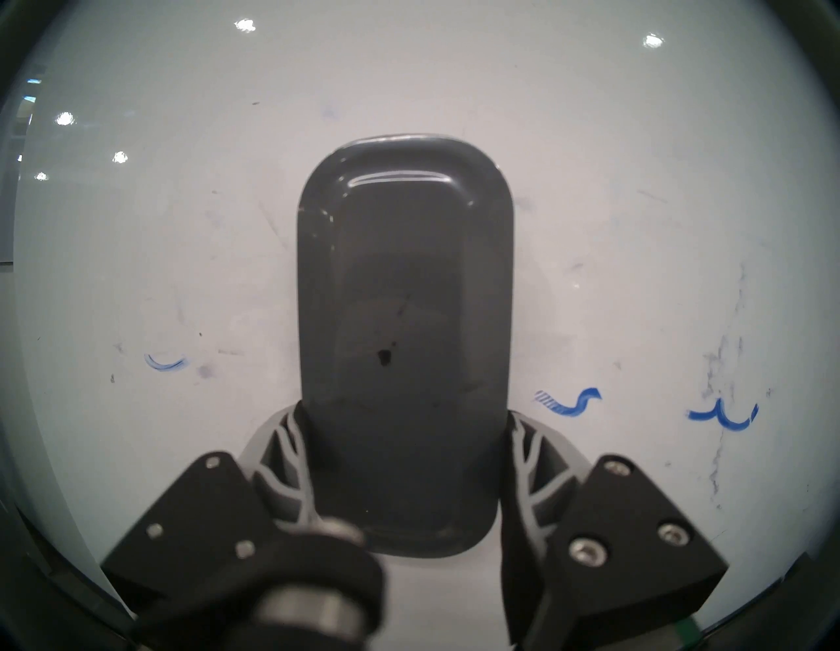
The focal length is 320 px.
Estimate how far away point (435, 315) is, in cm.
8.5
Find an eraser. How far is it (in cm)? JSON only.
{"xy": [404, 327], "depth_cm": 8.7}
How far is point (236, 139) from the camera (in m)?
0.102
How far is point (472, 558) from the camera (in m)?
0.124
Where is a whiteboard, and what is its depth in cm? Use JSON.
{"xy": [636, 182], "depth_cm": 9.2}
